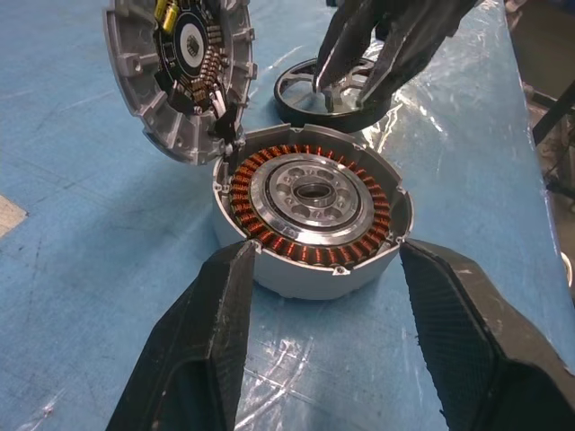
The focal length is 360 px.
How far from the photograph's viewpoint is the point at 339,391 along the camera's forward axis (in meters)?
0.134

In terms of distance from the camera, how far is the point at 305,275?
0.135m

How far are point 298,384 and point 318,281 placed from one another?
0.040 meters

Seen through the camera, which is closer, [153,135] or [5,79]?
[153,135]

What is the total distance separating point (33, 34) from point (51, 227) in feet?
0.636

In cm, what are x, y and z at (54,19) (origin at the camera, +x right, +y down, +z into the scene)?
(-18.9, -16.1, 28.1)

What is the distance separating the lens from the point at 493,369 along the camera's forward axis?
2.37 inches

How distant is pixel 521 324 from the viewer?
0.211 feet

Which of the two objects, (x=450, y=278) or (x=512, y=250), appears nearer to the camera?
(x=450, y=278)

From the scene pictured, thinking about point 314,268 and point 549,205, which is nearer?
point 314,268

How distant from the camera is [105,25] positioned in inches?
3.87

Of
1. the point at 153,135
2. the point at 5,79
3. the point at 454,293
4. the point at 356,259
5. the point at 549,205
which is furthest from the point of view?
the point at 549,205

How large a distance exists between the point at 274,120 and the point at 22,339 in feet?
0.613

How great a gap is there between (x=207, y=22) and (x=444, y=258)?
13.3 centimetres

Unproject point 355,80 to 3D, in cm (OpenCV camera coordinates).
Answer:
(4.7, -9.7, 24.7)

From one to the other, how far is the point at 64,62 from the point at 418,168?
25.8 centimetres

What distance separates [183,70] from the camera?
0.137 metres

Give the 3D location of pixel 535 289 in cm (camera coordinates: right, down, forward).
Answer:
(13.4, 3.8, 18.9)

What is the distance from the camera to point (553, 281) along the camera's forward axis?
7.71 inches

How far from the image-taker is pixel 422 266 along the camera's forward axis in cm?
8.9

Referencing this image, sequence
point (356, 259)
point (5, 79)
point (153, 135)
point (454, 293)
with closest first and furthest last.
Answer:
point (454, 293)
point (153, 135)
point (356, 259)
point (5, 79)

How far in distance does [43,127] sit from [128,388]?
0.197m

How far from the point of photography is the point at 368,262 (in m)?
0.138
